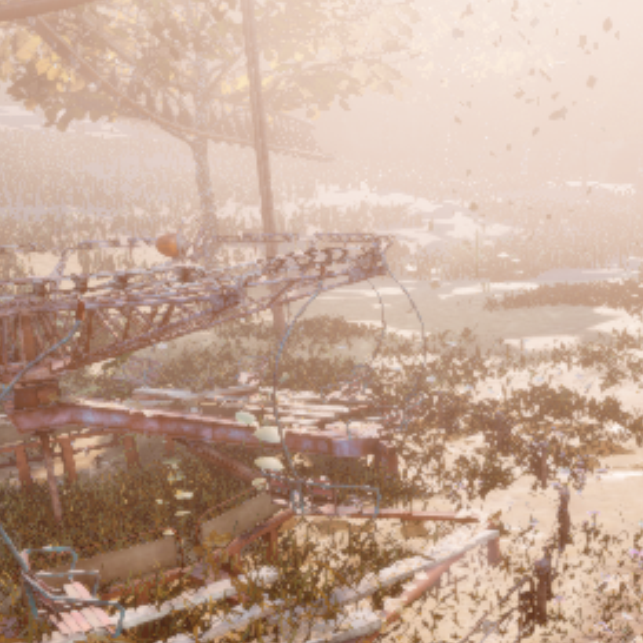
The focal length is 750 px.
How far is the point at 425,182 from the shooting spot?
199 ft

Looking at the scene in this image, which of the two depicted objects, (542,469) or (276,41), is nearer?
(542,469)

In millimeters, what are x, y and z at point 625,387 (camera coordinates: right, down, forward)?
(7011, 1529, 16315)

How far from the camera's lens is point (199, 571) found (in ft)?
27.8

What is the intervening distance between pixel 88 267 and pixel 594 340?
2360 centimetres

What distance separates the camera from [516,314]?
82.4ft

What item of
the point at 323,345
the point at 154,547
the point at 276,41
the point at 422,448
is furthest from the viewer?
the point at 276,41

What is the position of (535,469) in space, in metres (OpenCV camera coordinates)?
(3.48, 2.42, 11.63)

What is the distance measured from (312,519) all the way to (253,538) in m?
2.11

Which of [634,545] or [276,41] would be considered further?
[276,41]

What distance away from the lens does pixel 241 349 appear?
21.6m

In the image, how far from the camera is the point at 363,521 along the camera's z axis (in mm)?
10905

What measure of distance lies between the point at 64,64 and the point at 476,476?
80.7 ft

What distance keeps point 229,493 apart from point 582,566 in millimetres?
5463

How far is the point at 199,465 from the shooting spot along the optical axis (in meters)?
13.5

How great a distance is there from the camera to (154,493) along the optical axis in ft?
38.6

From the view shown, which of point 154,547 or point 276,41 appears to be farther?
point 276,41

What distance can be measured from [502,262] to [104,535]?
96.4 feet

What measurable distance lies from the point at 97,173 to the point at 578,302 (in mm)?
47010

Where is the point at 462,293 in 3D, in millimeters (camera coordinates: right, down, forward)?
(6024, -1112, 31048)

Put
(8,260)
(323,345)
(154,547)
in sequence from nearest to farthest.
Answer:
(154,547), (323,345), (8,260)

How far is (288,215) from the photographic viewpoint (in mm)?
50962

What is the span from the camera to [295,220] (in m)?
44.4
